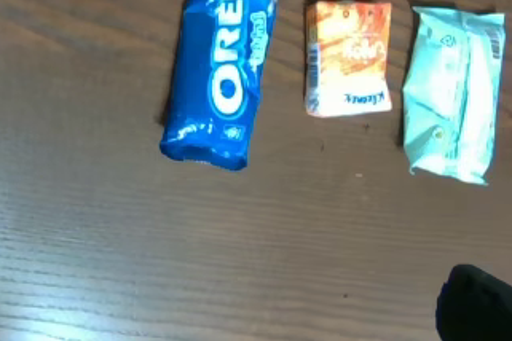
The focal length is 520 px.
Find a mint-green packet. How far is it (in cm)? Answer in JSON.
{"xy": [450, 90], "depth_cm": 36.0}
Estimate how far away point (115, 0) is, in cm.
31.7
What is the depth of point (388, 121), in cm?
37.9
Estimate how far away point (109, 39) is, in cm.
31.8
